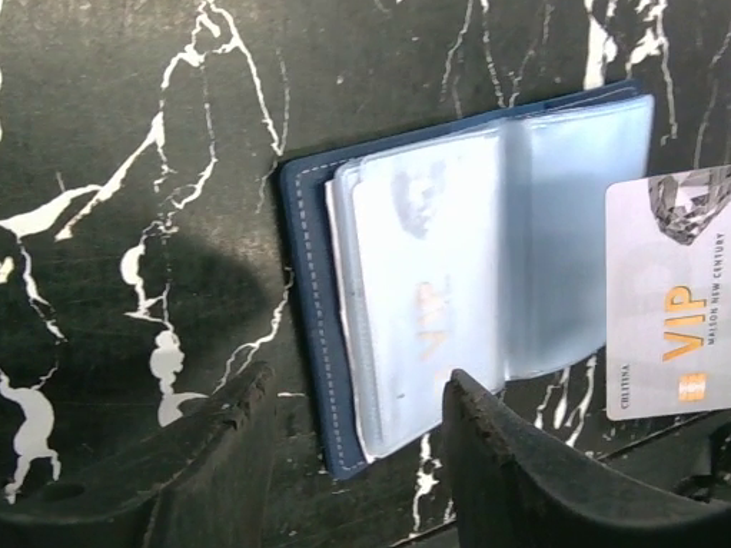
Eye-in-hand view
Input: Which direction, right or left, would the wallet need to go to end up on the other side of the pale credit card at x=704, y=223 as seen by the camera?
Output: Right
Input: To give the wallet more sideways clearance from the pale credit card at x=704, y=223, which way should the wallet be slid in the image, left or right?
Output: Left
